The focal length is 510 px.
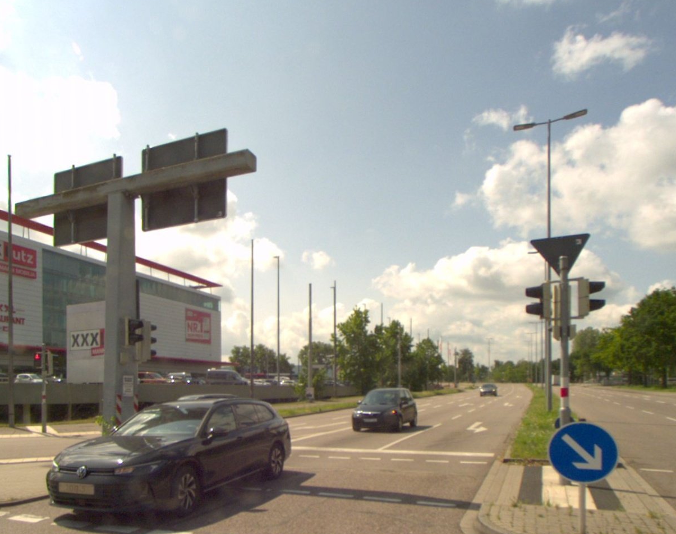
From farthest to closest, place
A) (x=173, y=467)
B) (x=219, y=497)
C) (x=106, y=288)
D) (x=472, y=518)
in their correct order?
1. (x=106, y=288)
2. (x=472, y=518)
3. (x=219, y=497)
4. (x=173, y=467)

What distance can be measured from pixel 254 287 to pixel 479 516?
93.9 ft

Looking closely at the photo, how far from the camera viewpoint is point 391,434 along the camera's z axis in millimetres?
17235

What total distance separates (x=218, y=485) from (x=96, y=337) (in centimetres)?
2177

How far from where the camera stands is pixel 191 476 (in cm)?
610

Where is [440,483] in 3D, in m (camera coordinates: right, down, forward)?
(2.10, 4.38, 10.13)

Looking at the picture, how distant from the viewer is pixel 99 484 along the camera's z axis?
520cm

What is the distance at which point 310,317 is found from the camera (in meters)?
42.4

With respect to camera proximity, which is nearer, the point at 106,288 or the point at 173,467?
the point at 173,467

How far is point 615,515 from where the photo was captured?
471cm

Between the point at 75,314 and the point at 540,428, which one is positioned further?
the point at 75,314

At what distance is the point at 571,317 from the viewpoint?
8665 mm

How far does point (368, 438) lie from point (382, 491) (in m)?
8.43

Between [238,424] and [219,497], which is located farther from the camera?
[238,424]

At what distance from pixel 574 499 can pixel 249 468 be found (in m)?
4.55

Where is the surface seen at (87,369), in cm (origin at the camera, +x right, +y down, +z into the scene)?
(-1332, 519, 2514)

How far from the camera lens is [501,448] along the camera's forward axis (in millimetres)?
15719

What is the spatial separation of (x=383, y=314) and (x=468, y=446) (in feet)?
160

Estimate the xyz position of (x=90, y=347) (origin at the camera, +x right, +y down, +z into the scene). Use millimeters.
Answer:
(-13185, 4022, 25377)

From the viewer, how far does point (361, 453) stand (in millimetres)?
14651

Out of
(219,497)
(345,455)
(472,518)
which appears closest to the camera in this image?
(219,497)

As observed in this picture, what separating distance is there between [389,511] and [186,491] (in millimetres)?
3464

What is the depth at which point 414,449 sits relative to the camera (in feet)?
50.8
